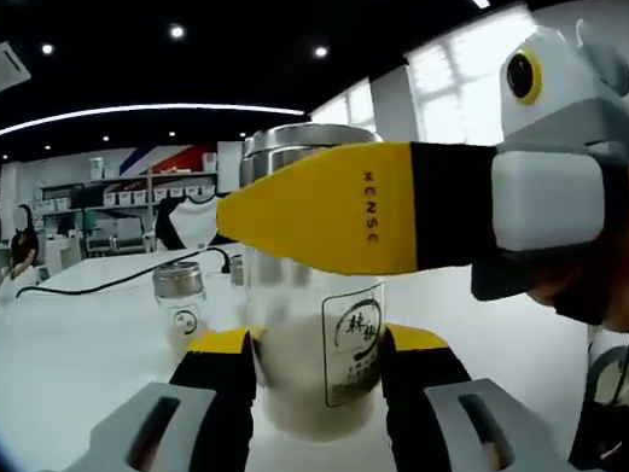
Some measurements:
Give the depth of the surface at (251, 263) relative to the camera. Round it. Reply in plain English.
The surface at (251, 263) has a depth from the camera of 0.08 m.
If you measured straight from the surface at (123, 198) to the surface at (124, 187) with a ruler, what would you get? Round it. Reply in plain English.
In the real scene, the surface at (123, 198) and the surface at (124, 187) are separated by 0.24 m, point to point.
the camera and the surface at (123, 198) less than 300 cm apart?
no
